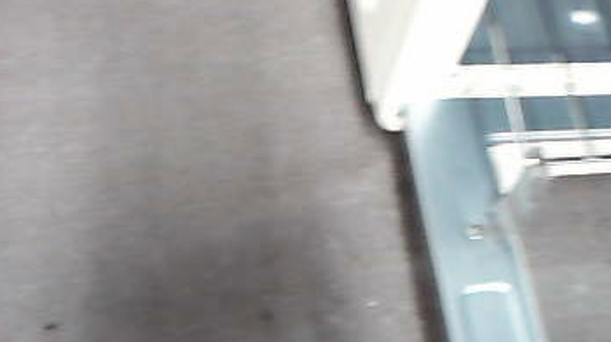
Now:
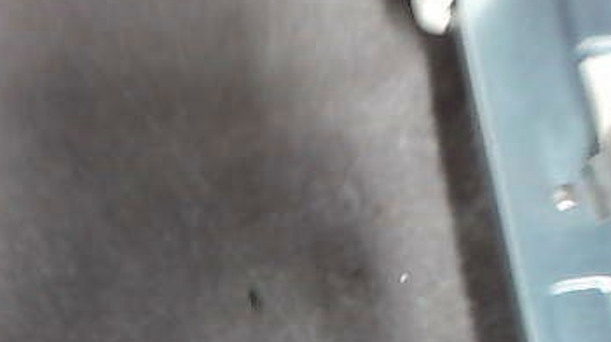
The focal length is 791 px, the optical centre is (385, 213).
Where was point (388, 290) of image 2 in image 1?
[361, 312]
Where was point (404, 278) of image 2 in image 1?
[372, 304]
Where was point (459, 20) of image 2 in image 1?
[406, 123]
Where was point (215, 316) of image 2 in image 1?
[239, 326]
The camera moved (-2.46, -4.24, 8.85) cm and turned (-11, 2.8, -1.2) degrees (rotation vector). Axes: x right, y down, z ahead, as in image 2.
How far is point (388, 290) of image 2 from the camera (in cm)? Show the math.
In image 1: (361, 312)
Lens distortion: small
Without the rotation = (361, 312) rotated by (11, -2.8, 1.2) degrees = (322, 159)
Disparity in y = 159 - 290 = -131 px
Pixels from centre = 159 - 213 = -54 px
Depth = (focal length × move down - pixels from centre × move ahead) / disparity = (791 × (-4.24) - (-54) × 8.85) / (-131) = (-3353.84 - (-477.9)) / (-131) = -2875.94 / (-131) = 22.0 cm
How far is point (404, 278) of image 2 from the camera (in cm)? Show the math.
In image 1: (372, 304)
Lens distortion: small
Without the rotation = (372, 304) rotated by (11, -2.8, 1.2) degrees = (333, 151)
Disparity in y = 151 - 278 = -127 px
Pixels from centre = 151 - 213 = -62 px
Depth = (focal length × move down - pixels from centre × move ahead) / disparity = (791 × (-4.24) - (-62) × 8.85) / (-127) = (-3353.84 - (-548.7)) / (-127) = -2805.14 / (-127) = 22.1 cm
